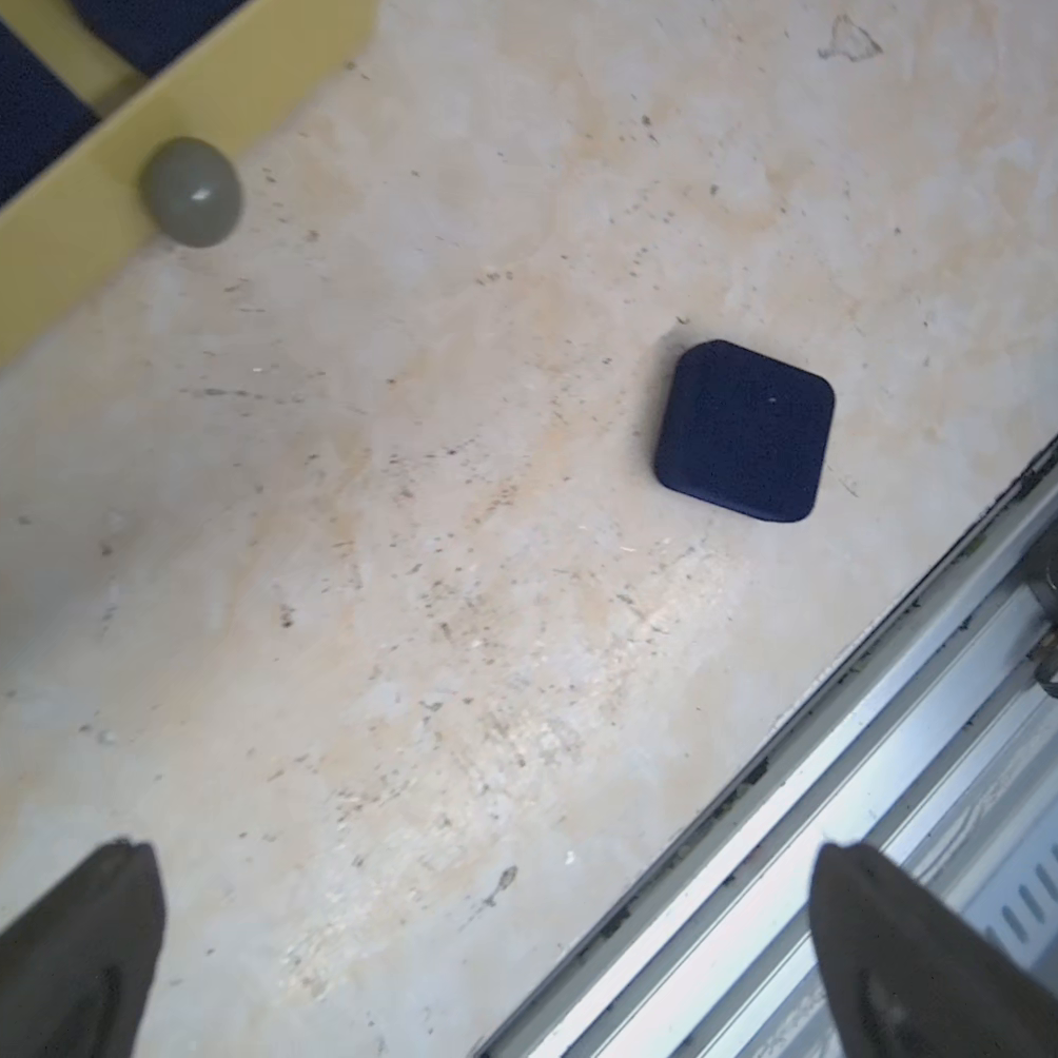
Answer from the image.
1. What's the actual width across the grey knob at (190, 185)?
about 2.6cm
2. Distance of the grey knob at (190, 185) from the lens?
about 19.9cm
